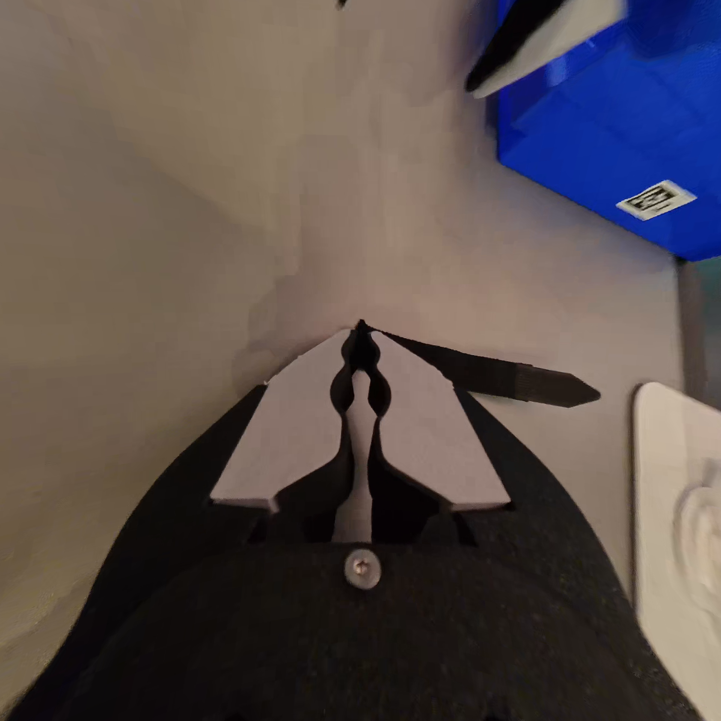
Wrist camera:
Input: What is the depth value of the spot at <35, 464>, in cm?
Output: That's 10.1 centimetres.
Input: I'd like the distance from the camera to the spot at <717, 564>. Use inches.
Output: Maybe 9.2 inches.
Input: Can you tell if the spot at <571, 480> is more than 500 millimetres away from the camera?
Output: No.
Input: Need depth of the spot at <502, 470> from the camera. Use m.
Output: Maybe 0.070 metres.
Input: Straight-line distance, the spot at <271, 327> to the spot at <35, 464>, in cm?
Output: 9.2 centimetres or so.
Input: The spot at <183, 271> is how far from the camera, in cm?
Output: Its depth is about 12.7 centimetres.
